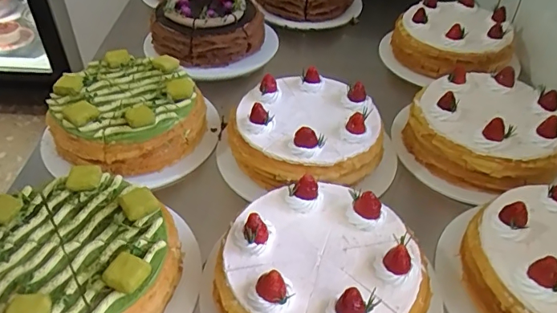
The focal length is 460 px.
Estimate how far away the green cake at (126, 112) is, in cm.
55.6
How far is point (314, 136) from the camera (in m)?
0.50
